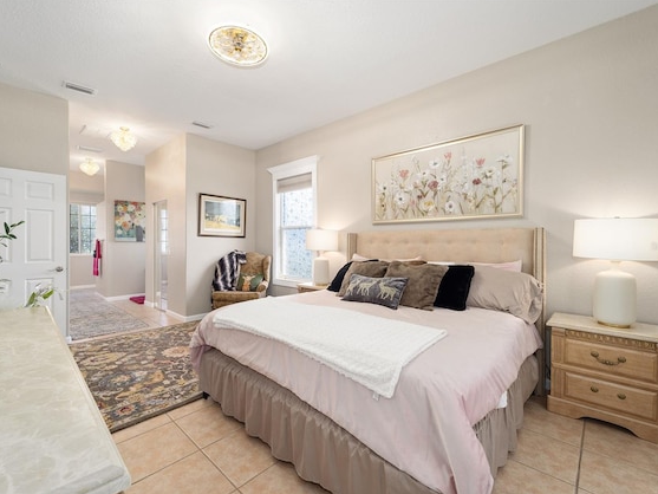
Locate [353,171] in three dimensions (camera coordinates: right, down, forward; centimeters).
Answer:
(31, -96, 395)

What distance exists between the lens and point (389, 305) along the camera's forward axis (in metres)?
2.41

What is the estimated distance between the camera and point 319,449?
1.51 metres

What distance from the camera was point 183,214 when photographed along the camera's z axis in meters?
4.56

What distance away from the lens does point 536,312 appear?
239cm

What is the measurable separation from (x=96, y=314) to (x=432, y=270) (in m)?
5.35

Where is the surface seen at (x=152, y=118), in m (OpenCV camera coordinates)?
(-2.34, -1.70, 3.96)

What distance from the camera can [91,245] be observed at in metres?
7.69

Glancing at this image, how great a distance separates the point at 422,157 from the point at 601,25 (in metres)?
1.58

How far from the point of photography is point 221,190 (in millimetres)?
4920

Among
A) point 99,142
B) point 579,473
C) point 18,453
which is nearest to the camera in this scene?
point 18,453

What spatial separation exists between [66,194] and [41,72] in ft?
4.18

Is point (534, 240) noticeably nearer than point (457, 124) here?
Yes

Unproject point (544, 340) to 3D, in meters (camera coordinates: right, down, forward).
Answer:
(1.75, 0.77, 2.59)

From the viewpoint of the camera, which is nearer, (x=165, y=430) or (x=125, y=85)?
(x=165, y=430)

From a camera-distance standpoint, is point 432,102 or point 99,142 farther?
point 99,142

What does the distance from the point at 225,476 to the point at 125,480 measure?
1.40m

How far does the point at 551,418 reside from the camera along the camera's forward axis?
220 centimetres

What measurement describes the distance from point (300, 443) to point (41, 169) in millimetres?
4021

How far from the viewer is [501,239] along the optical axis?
278 centimetres

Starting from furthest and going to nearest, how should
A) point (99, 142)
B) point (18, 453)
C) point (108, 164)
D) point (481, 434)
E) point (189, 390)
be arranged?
1. point (108, 164)
2. point (99, 142)
3. point (189, 390)
4. point (481, 434)
5. point (18, 453)

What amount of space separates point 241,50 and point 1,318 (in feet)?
7.76

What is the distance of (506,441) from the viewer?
169 cm
